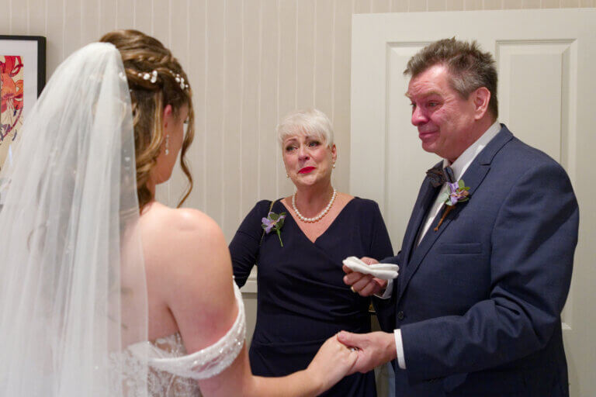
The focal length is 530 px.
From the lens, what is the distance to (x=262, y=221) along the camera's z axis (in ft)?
8.04

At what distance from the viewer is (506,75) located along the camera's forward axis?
254cm

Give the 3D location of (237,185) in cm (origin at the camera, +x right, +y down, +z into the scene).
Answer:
(-33, -7, 282)

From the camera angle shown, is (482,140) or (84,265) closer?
(84,265)

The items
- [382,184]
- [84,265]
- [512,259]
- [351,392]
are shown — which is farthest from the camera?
[382,184]

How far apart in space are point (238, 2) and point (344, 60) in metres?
0.64

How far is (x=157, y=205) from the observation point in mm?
1126

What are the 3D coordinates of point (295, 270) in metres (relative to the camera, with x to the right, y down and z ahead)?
(-0.01, 0.32, 2.32)

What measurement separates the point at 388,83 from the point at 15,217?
1926 mm

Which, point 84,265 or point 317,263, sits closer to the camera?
point 84,265

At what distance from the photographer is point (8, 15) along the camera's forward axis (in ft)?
9.41

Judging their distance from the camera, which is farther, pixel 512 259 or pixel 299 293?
pixel 299 293

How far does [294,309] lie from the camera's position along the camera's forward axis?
230 cm

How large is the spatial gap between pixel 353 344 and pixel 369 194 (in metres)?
1.13

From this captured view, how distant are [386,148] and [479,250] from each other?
1.14 m

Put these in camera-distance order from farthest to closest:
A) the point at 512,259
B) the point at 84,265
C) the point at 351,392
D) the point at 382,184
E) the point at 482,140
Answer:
the point at 382,184, the point at 351,392, the point at 482,140, the point at 512,259, the point at 84,265

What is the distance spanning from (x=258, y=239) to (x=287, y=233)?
15 centimetres

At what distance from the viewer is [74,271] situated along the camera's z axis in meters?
1.05

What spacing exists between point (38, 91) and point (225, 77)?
3.28ft

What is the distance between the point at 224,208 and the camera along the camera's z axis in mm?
2834

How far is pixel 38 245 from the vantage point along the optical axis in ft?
3.57

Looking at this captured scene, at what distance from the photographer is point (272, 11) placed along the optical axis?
9.07 ft

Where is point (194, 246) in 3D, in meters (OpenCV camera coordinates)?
(-0.21, 0.10, 1.05)
